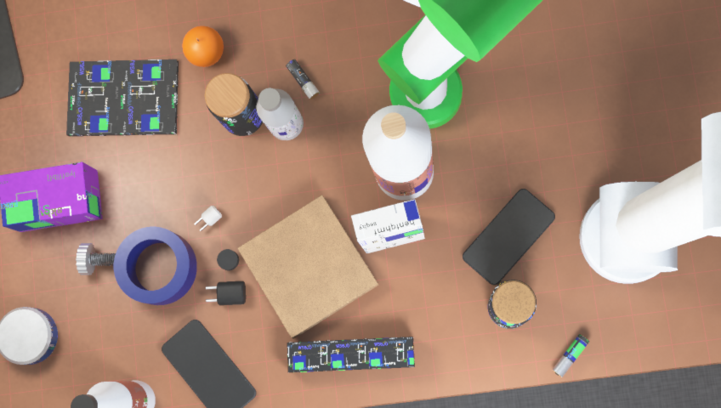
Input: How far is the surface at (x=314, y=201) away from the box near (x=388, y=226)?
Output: About 0.19 m.
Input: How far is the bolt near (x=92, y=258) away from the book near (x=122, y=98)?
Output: About 0.25 m.
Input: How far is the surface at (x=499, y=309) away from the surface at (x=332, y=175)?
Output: About 0.34 m.
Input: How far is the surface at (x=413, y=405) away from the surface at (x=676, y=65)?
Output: About 1.03 m.
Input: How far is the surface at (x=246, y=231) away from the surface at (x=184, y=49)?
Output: About 0.29 m.
